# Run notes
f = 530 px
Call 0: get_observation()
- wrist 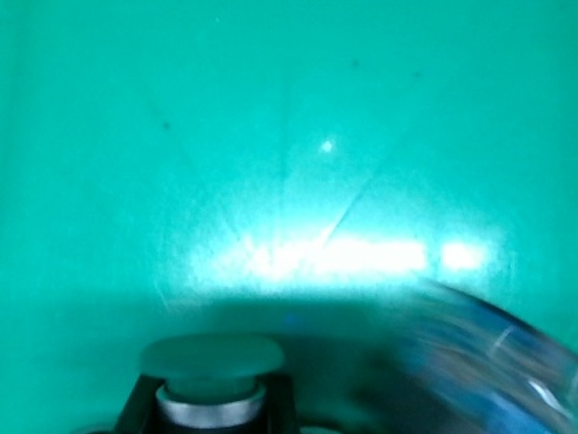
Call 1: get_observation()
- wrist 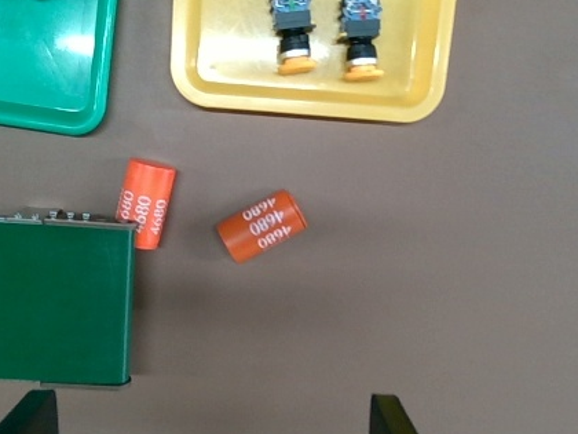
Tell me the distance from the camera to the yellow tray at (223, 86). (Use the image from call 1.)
Depth: 51.8 cm.

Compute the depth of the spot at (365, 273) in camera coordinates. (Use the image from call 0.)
16.6 cm.

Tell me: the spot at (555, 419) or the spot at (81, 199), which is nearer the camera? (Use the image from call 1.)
It looks like the spot at (81, 199) is nearer.

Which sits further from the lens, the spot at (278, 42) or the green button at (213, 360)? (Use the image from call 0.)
The spot at (278, 42) is more distant.

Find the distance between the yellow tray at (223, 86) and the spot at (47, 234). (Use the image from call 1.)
About 21.6 cm, straight-line.

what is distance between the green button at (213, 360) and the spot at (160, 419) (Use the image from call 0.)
Just about 2.0 cm.

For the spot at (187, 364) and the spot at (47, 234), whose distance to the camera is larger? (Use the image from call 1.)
My answer is the spot at (187, 364).

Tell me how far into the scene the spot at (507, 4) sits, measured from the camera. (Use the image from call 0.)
Its depth is about 17.9 cm.

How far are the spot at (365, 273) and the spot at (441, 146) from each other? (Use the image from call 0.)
My estimate is 4.7 cm.

